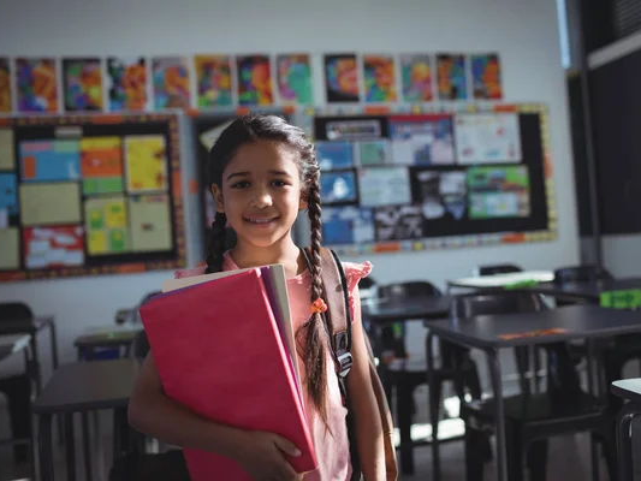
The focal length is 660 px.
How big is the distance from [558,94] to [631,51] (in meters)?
0.67

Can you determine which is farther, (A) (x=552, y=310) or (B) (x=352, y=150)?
(B) (x=352, y=150)

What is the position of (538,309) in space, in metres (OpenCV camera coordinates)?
(0.86, 0.27, 2.59)

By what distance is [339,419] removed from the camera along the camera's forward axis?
107 cm

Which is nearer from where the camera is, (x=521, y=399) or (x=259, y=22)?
(x=521, y=399)

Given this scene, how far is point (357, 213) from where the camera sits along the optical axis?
5305 mm

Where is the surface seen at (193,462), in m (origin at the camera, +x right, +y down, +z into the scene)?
(-0.17, 0.30, 0.91)

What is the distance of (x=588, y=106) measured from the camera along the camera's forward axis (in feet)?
19.0

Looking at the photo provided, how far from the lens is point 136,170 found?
4.98 metres

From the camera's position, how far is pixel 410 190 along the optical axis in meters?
5.39

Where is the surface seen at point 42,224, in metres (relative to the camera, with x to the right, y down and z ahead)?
(-2.02, -0.12, 4.84)

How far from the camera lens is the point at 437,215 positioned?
541 cm

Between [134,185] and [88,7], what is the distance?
4.60 feet

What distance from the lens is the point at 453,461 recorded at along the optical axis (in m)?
2.87

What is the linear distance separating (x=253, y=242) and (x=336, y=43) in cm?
461

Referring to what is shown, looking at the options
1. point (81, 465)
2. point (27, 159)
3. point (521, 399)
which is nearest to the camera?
point (521, 399)

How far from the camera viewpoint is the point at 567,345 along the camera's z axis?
234cm

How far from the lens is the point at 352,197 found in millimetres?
5306

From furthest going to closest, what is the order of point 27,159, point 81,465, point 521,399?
1. point 27,159
2. point 81,465
3. point 521,399

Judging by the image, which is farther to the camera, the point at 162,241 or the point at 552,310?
the point at 162,241

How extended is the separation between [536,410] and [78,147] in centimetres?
399

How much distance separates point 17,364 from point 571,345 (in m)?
3.73

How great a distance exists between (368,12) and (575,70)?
6.57 feet
